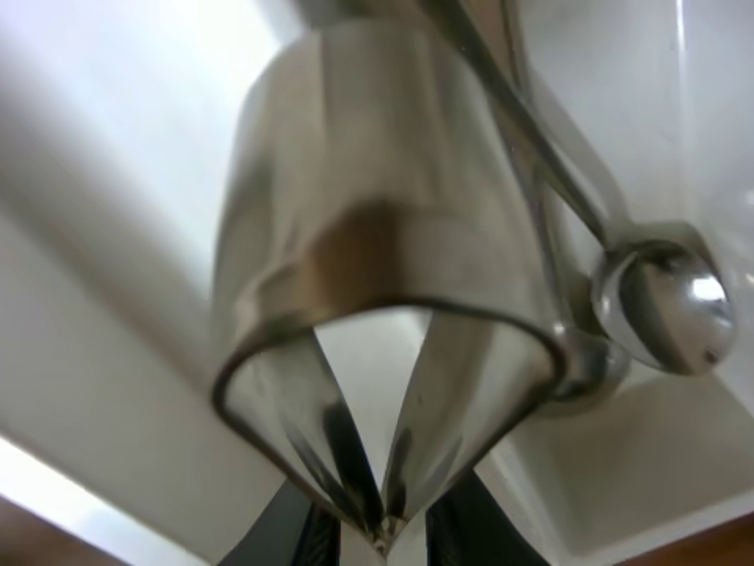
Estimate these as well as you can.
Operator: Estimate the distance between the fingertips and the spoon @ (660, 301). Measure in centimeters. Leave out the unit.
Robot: 11.8
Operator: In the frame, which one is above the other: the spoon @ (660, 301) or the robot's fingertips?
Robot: the spoon @ (660, 301)
